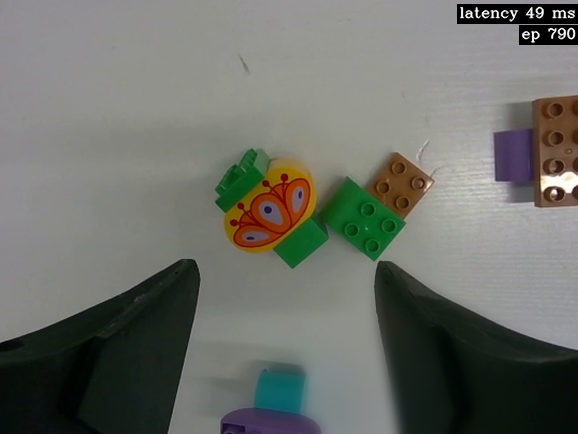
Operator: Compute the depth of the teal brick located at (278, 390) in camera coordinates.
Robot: 27.8 cm
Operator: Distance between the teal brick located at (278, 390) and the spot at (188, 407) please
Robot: 9.4 cm
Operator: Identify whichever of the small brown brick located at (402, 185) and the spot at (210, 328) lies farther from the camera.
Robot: the spot at (210, 328)
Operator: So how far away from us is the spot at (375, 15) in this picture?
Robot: 27.3 cm
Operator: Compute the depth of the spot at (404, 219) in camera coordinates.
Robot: 28.2 cm
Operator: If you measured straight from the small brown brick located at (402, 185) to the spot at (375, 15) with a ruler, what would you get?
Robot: 11.2 cm
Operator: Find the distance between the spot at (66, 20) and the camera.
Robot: 31.3 cm
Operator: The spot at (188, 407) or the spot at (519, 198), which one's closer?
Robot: the spot at (519, 198)
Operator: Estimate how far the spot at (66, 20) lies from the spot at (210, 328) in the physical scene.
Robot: 25.2 cm
